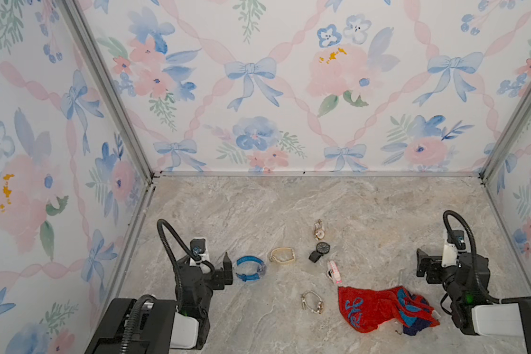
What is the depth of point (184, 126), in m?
1.122
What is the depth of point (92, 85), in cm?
95.4
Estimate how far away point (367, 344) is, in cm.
87.5
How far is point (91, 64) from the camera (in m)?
0.921
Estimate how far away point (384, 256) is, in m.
1.030
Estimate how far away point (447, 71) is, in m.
0.988
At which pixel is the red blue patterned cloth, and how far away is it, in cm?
(367, 310), 90.8 cm
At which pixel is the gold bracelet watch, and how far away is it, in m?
(311, 300), 0.937 m
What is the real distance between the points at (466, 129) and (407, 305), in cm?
61.5
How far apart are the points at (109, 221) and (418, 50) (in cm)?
100.3
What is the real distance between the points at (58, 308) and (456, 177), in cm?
123.6
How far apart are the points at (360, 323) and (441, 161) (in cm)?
67.5
